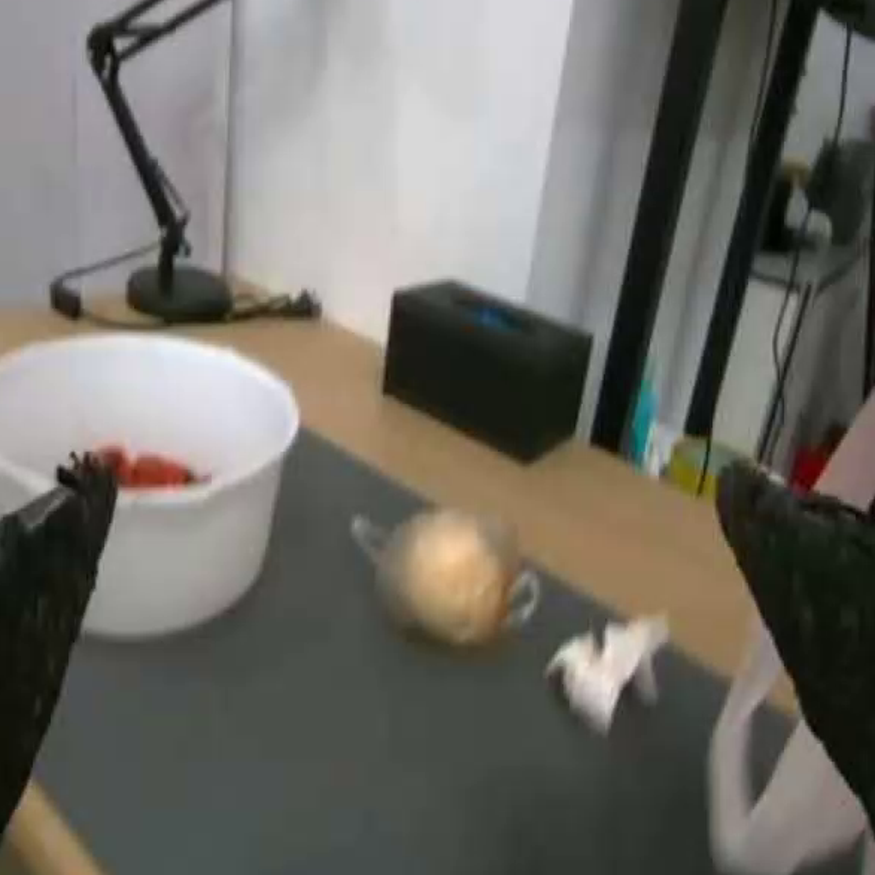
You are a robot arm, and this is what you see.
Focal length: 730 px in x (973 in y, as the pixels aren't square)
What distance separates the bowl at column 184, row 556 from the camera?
17.7 inches.
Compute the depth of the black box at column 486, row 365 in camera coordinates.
Its depth is about 31.4 inches.
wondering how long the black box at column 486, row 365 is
Looks like 9.1 inches.
